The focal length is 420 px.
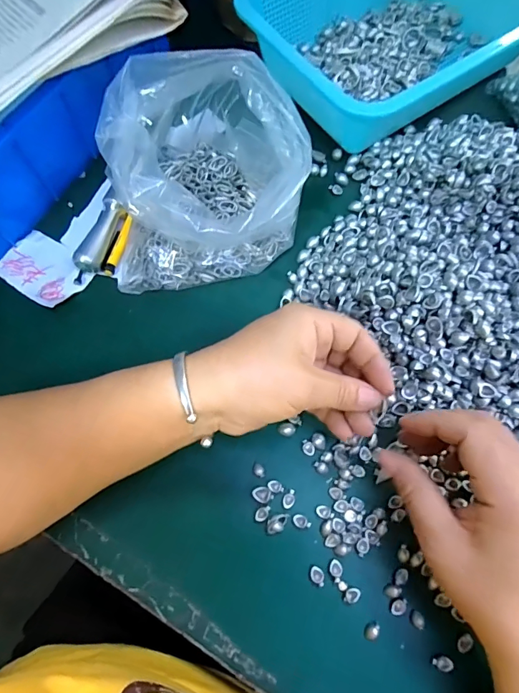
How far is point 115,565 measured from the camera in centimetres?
27.4

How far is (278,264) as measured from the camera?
1.137 ft

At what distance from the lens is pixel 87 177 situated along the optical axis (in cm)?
38.4

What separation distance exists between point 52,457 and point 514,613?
0.237m

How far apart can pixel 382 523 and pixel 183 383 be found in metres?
0.162

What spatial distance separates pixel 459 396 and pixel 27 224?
1.213 ft

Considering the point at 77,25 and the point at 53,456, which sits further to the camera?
the point at 77,25

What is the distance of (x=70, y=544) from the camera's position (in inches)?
10.94

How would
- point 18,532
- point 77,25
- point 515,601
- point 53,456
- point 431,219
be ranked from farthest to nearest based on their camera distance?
point 431,219 → point 77,25 → point 18,532 → point 53,456 → point 515,601

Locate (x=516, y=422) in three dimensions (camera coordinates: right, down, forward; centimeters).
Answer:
(17.9, 5.3, 29.3)

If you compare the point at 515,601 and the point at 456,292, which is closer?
the point at 515,601

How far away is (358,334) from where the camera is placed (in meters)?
0.248

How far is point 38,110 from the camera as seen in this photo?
0.309m

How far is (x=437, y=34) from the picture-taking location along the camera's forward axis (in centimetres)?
42.5

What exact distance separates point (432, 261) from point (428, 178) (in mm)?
89

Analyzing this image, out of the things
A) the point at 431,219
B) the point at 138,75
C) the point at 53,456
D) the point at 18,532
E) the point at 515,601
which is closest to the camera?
the point at 515,601

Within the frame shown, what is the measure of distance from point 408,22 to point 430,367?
0.373m

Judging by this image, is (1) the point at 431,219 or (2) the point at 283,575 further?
(1) the point at 431,219

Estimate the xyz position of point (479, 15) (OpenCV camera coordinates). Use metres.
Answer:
(0.228, -0.344, 0.436)

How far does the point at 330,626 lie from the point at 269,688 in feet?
0.164

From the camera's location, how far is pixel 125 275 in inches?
13.44

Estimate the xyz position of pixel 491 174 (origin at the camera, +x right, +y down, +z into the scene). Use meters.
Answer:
(0.182, -0.134, 0.329)

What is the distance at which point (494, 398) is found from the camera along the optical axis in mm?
293
